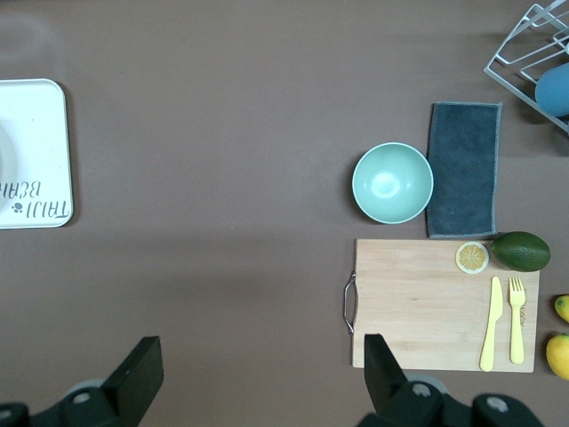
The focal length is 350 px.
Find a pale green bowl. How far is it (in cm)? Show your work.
Location: (394, 181)
Endpoints: (351, 183), (433, 183)
Size in pixels = 433 - 351 = 82 px
Real size ≈ 13.4 cm
Depth = focal length * real size / size in pixels = 350 * 13.4 / 82 = 57.2 cm
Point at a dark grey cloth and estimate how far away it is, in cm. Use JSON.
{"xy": [462, 169], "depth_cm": 60.4}
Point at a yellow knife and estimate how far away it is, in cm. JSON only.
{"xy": [490, 321], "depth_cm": 61.2}
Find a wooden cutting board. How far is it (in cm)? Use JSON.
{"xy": [427, 302], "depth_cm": 61.4}
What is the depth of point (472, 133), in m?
0.599
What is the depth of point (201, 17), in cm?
59.6
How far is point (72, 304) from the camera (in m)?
0.635
